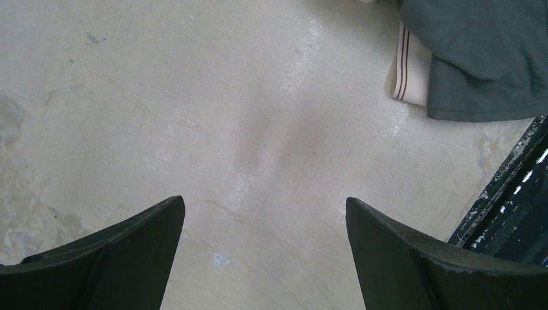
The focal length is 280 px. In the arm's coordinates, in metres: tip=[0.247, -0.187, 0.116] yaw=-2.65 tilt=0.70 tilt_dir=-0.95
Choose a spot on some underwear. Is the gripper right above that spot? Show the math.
Underwear: at (484, 58)
Spot straight below the gripper: (281, 165)
Offset right in the picture ≈ 0.155 m
Offset up in the picture ≈ 0.091 m
Picture right, in the arm's axes = (cos(yaw), sin(yaw)) = (cos(-2.65), sin(-2.65)) = (-0.882, -0.472)
Picture up, in the arm's axes = (-sin(yaw), cos(yaw)) = (0.472, -0.882)
Move = offset right × picture right + offset up × picture up = 0.155 × (-0.882, -0.472) + 0.091 × (0.472, -0.882) = (-0.094, -0.153) m
Goal = tip + move = (0.247, -0.187) + (-0.094, -0.153) = (0.153, -0.340) m
Length of the move = √((-0.094)² + (-0.153)²) = 0.180 m
Lined up (within 0.02 m)? 0.180 ≥ 0.02, so no
